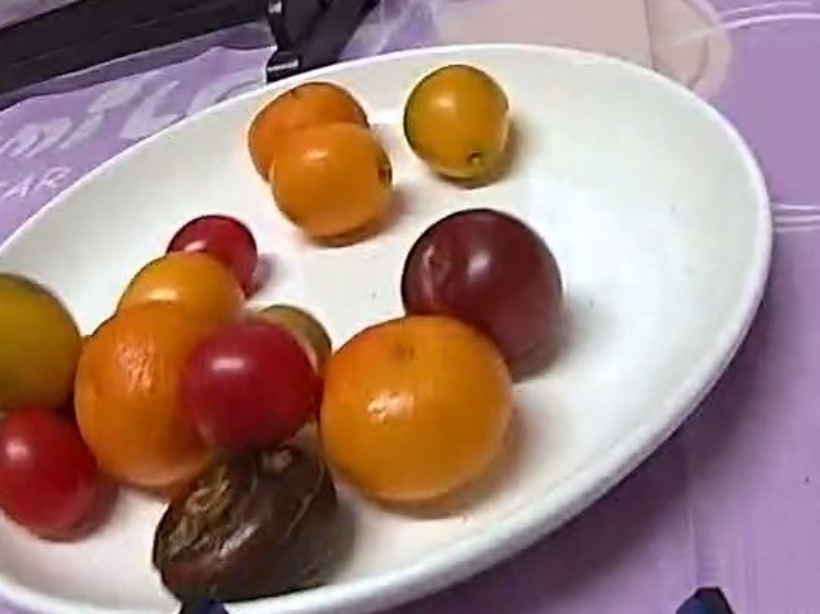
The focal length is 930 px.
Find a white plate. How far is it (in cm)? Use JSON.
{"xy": [644, 196], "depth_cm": 27.3}
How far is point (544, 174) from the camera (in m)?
0.302
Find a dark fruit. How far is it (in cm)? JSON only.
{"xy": [476, 266], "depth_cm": 21.7}
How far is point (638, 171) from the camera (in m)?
0.279
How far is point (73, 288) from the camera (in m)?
0.311
